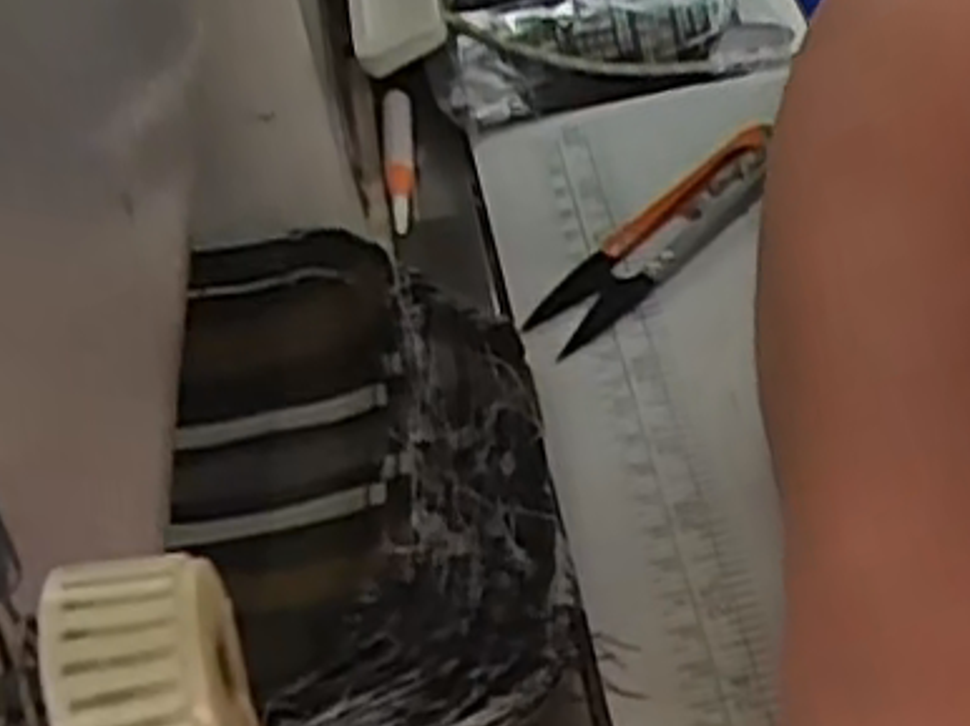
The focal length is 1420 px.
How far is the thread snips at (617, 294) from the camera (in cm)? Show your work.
Endpoints: (529, 331), (769, 124)
True span ≈ 9.0 cm
Apparent span = √((769 − 529)² + (331 − 124)²) = 317 px
Depth = focal length × true span / apparent span = 1420 × 9.0 / 317 = 40.3 cm
